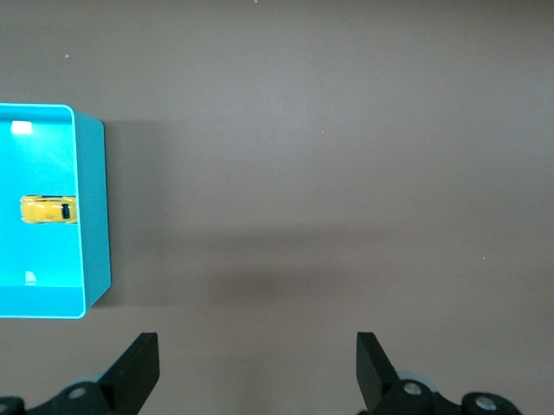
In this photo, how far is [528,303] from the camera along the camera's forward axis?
627mm

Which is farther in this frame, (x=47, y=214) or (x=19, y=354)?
(x=19, y=354)

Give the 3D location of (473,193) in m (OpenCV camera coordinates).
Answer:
(0.346, -0.032, 0.594)

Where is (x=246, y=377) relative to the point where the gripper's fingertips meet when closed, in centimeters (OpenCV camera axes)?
(-5.4, 25.9, 48.0)

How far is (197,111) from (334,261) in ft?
1.170

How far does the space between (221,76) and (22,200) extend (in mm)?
400

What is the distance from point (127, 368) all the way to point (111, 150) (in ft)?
1.769

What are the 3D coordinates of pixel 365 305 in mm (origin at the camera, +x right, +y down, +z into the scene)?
(160, 176, 624)

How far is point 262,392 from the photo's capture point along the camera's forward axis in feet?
2.130

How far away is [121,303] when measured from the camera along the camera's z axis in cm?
61.9

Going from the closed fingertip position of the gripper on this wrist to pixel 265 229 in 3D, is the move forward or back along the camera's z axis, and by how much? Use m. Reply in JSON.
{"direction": "forward", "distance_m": 0.436}

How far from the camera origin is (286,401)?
0.653 meters

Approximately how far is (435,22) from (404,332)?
55.0 cm

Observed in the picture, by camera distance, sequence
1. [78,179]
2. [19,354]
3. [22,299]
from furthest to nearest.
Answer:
[19,354], [22,299], [78,179]

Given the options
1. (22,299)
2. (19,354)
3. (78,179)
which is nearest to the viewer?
(78,179)

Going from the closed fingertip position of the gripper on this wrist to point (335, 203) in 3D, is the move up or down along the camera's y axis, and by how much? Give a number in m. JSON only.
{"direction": "up", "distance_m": 0.076}

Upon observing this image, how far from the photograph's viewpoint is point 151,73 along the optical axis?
557mm

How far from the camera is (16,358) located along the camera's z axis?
0.634m

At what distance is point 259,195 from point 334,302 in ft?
0.793

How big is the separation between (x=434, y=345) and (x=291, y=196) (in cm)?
39.9

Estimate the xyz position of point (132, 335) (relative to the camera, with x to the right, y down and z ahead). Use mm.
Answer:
(-277, 234, 628)

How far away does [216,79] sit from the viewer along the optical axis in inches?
22.04

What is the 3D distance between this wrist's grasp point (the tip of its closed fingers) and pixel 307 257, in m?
0.449

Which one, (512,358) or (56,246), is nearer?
(56,246)

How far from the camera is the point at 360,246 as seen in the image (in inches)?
23.89

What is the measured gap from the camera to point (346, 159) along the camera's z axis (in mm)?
583

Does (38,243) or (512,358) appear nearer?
(38,243)
